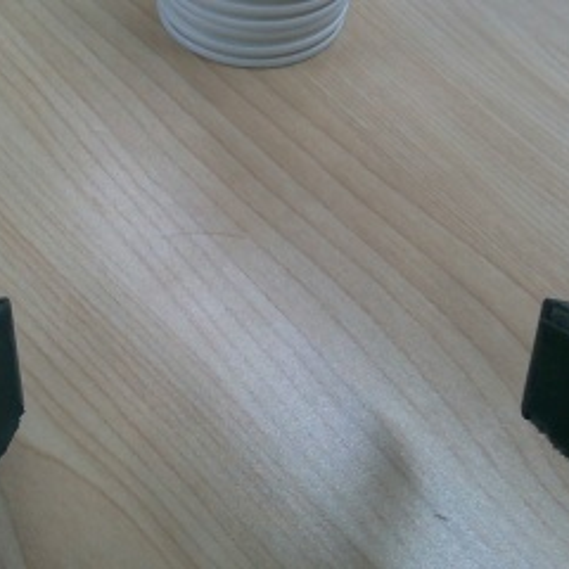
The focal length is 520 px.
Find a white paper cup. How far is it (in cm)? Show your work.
Pixel: (240, 32)
Endpoints: (171, 33), (337, 33)
Size in the image = 337 - 171 = 166 px
Actual size ~ 6.0 cm
Distance from the camera = focal length * actual size / size in the image = 520 * 6.0 / 166 = 18.8 cm
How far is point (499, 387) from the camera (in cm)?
13.4
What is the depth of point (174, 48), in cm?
18.8
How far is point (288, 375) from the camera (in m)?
0.133
